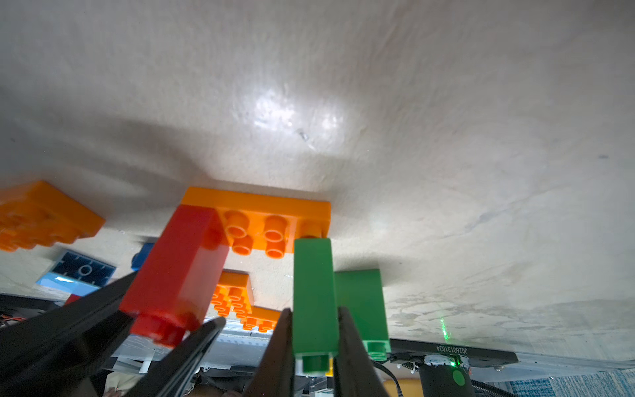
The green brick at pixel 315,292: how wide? ~0.015 m.
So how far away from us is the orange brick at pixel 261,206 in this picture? ~0.097 m.
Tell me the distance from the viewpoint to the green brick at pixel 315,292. ~0.080 m.
